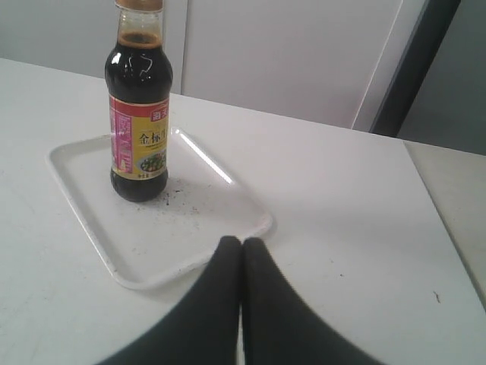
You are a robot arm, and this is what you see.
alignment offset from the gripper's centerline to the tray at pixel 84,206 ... left: 17.4 centimetres; down: 11.9 centimetres
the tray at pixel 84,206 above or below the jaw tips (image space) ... above
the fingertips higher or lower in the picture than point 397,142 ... lower
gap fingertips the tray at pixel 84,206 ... 35.4 centimetres
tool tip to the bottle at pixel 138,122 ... 28.7 centimetres
